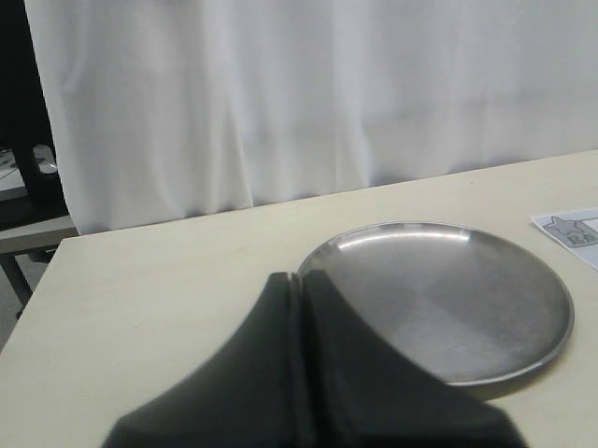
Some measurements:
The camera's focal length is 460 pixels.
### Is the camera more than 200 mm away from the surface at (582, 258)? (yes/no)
Yes

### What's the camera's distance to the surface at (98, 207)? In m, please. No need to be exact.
Roughly 0.65 m

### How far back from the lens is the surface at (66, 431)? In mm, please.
Roughly 351 mm

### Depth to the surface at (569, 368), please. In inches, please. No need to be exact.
Roughly 14 in

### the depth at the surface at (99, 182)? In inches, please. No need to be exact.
Roughly 25 in

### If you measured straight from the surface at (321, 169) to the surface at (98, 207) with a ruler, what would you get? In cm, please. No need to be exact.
Roughly 33 cm

